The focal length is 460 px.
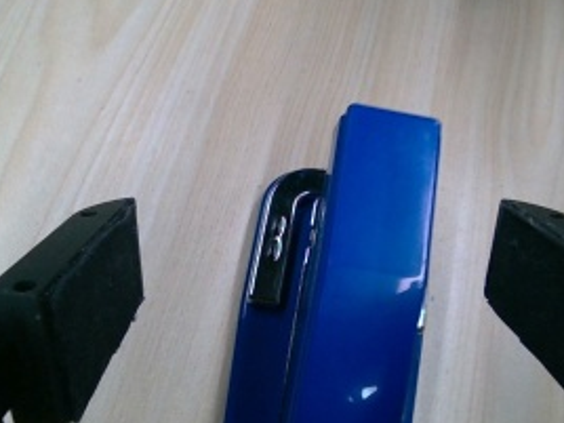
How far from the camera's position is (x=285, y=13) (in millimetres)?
194

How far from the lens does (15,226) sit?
0.504ft

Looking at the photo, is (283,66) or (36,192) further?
(283,66)

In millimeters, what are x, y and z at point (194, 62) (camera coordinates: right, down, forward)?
(-34, -59, 182)

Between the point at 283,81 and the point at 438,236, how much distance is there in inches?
3.31

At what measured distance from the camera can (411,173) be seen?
10.6 centimetres

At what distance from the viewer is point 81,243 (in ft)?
0.252

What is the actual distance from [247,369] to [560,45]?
188mm

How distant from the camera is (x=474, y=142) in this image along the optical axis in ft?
0.578

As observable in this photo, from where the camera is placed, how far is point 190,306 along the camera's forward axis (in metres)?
0.147

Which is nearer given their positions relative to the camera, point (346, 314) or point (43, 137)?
point (346, 314)

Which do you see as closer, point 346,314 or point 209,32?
point 346,314

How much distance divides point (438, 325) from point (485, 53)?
118 millimetres

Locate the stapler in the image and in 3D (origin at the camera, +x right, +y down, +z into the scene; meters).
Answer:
(354,289), at (0.015, 0.017, 0.096)

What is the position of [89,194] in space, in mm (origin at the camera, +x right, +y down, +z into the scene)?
(-67, -6, 159)

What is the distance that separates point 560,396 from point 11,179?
198 millimetres

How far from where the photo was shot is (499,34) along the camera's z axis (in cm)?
19.7

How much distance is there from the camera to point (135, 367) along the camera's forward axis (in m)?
0.139
